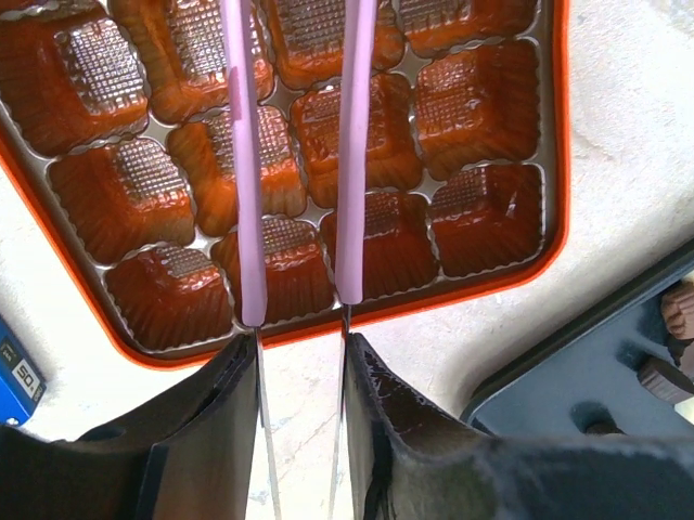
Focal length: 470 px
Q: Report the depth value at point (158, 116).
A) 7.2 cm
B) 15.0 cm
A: B
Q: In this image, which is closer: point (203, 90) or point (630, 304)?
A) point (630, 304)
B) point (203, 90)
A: B
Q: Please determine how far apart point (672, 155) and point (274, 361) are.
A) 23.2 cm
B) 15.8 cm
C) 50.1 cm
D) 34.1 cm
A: A
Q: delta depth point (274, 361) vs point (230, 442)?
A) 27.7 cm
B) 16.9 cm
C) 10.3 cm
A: B
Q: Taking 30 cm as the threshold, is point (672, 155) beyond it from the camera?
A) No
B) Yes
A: A
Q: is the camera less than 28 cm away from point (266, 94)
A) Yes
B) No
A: A
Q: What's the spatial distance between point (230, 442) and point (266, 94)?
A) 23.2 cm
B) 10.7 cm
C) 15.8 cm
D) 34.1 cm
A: B
